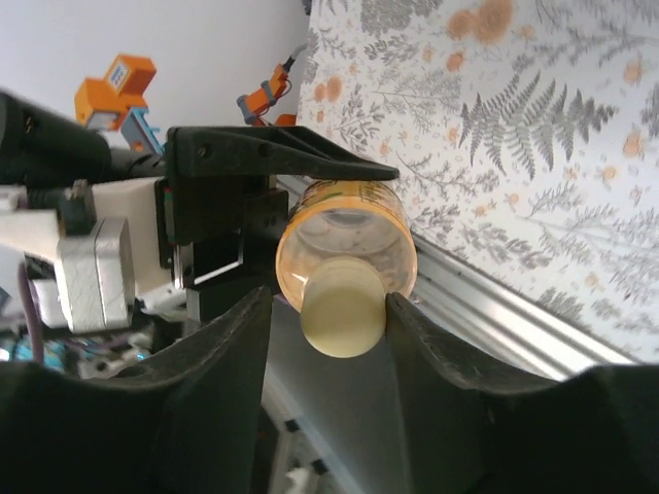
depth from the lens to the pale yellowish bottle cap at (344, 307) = 13.6 cm
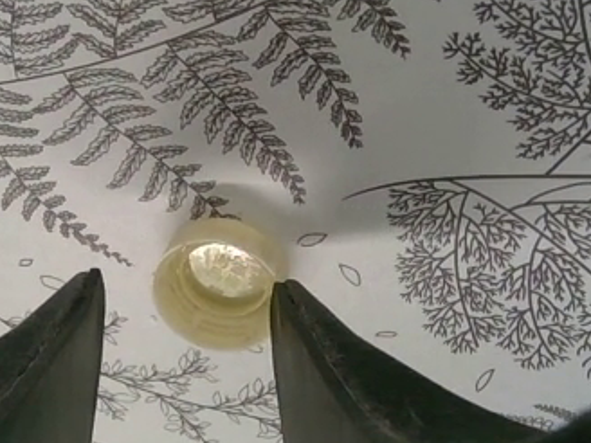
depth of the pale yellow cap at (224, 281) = 16.4 cm
